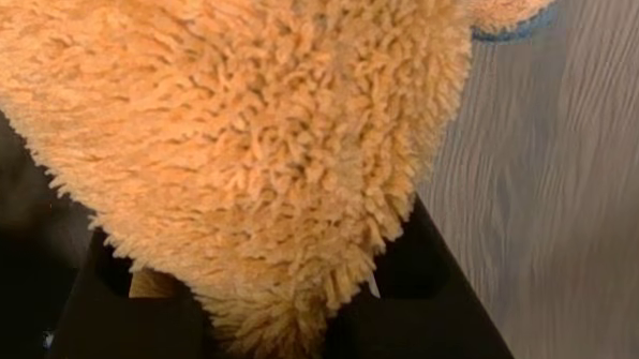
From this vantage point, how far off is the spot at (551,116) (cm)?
Approximately 54.8 cm
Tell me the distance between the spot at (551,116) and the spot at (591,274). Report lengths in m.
Approximately 0.203 m
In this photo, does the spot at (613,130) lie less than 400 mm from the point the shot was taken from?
No
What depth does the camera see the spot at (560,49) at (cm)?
Approximately 50.7 cm
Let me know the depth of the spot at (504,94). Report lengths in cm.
Approximately 52.5 cm
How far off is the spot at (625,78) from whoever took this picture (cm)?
Approximately 53.7 cm
